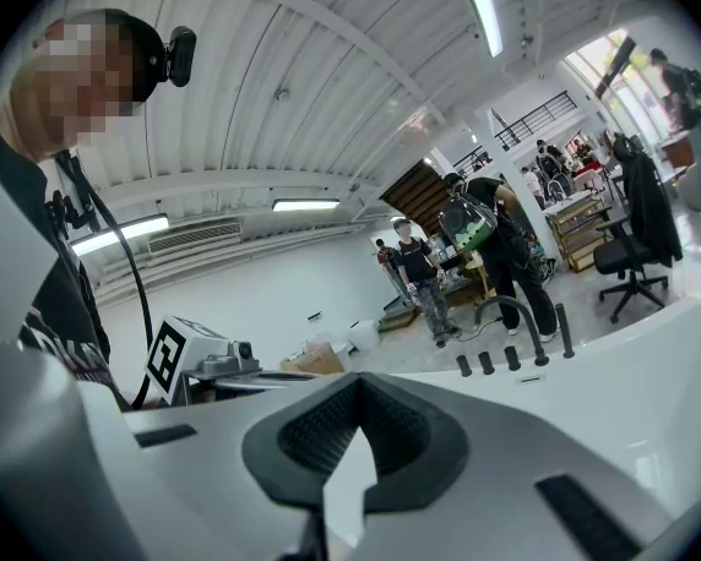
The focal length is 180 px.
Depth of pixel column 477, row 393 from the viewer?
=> I'd estimate 0.42 m.
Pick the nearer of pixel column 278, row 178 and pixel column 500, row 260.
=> Pixel column 500, row 260, I think.
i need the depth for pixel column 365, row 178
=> 2.51 m, roughly.
